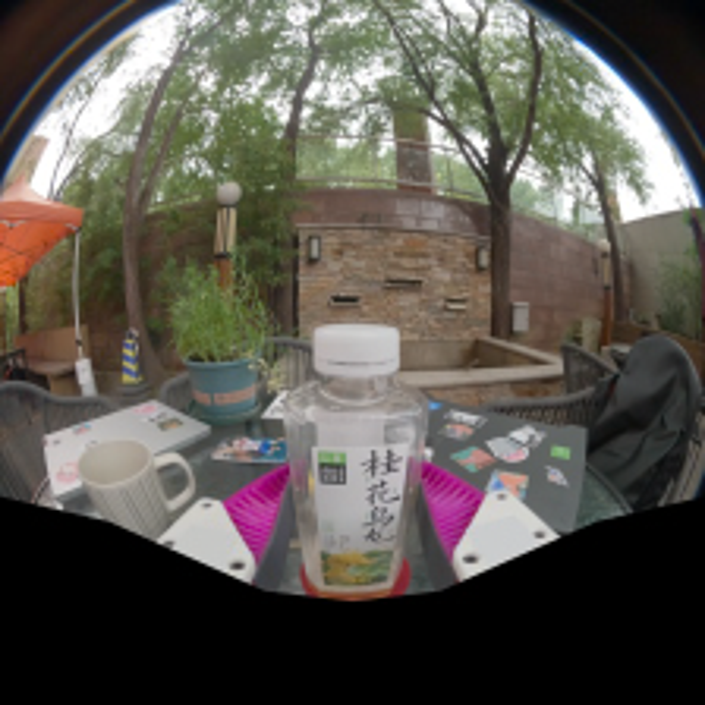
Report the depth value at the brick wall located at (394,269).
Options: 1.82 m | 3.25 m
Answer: 3.25 m
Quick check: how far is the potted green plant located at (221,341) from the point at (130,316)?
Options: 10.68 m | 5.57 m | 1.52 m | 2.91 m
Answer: 2.91 m
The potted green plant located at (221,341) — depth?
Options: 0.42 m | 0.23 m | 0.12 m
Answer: 0.42 m
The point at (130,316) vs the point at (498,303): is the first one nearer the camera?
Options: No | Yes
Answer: Yes
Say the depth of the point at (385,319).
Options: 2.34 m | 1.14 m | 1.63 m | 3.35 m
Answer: 3.35 m
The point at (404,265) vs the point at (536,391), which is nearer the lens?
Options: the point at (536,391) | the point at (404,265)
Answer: the point at (536,391)
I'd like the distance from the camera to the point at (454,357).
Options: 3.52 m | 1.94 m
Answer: 3.52 m
